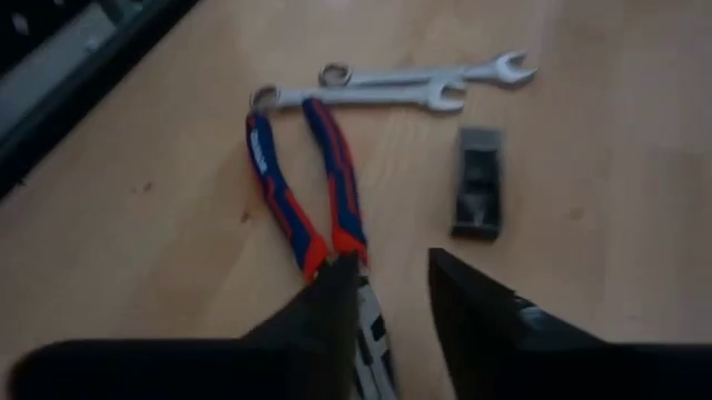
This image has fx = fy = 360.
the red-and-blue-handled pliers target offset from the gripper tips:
5 millimetres to the left, then 57 millimetres down, then 21 millimetres forward
